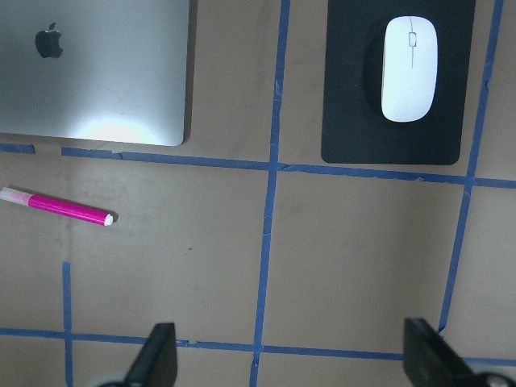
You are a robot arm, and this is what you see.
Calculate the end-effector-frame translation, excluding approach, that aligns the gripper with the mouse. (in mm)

149 millimeters to the right and 162 millimeters up

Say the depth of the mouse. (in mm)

404 millimeters

